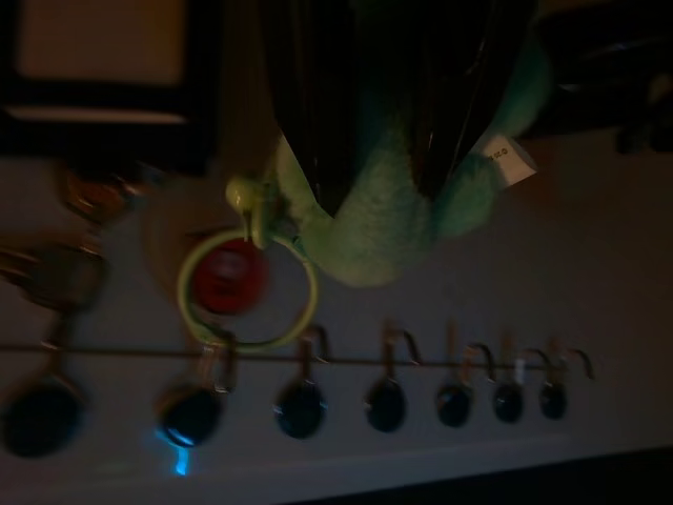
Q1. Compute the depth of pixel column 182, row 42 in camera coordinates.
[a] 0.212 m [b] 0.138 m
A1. [b] 0.138 m

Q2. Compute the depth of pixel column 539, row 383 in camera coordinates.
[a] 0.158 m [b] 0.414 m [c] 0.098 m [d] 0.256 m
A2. [d] 0.256 m

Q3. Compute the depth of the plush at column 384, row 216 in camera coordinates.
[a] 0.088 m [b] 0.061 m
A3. [a] 0.088 m

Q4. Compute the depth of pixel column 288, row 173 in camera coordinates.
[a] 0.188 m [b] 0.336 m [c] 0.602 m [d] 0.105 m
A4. [d] 0.105 m

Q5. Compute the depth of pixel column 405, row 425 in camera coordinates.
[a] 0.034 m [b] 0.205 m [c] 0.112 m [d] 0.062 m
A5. [b] 0.205 m

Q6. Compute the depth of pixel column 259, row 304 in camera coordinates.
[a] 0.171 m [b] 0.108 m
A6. [a] 0.171 m

